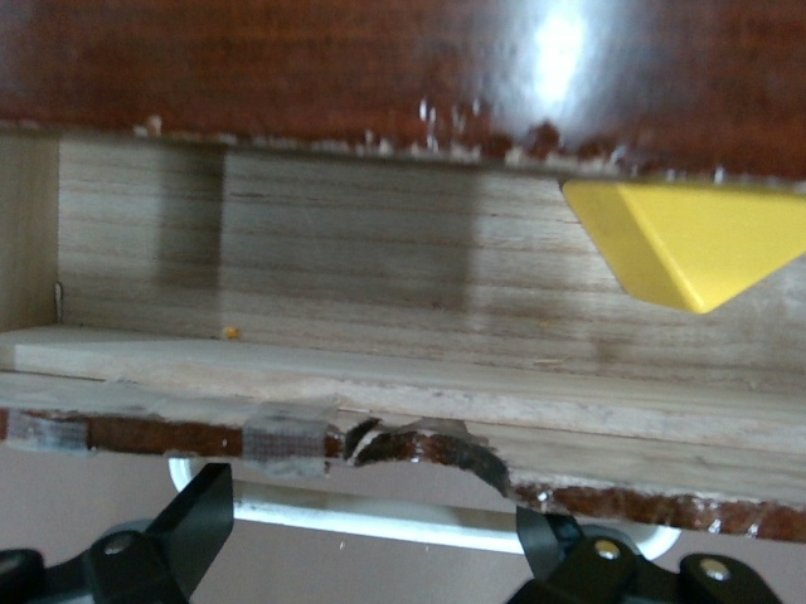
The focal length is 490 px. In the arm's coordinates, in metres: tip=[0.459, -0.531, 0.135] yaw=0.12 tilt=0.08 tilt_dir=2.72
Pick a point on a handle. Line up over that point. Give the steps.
Handle: pixel (378, 521)
Where the gripper would land: (376, 491)
Gap right in the picture ≈ 0.002 m
Gap up in the picture ≈ -0.007 m
Picture right, in the arm's axes = (cos(yaw), sin(yaw)) = (cos(0.12), sin(0.12)) = (0.993, 0.120)
Picture up, in the arm's axes = (-sin(yaw), cos(yaw)) = (-0.120, 0.993)
Move = gap right × picture right + gap up × picture up = 0.002 × (0.993, 0.120) + (-0.007) × (-0.120, 0.993) = (0.003, -0.007) m
Goal = tip + move = (0.459, -0.531) + (0.003, -0.007) = (0.462, -0.538) m
Length of the move = √(0.003² + (-0.007)²) = 0.008 m
Lined up to begin with (within 0.02 m)? 0.008 < 0.02, so yes
